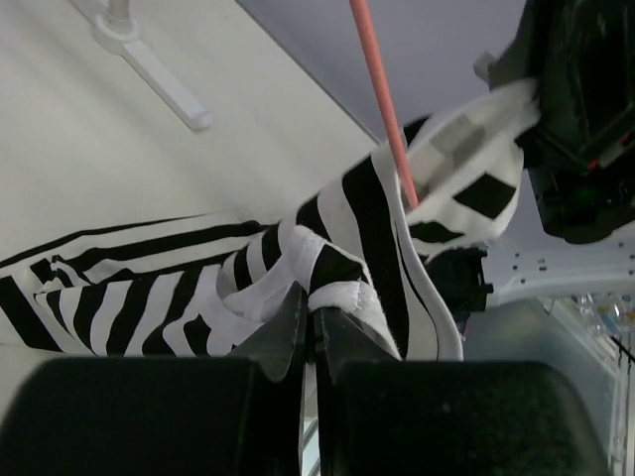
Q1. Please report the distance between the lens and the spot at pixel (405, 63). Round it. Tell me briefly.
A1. 27 inches from the camera.

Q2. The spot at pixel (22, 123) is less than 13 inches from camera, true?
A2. nope

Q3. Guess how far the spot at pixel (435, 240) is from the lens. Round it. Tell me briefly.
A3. 8 inches.

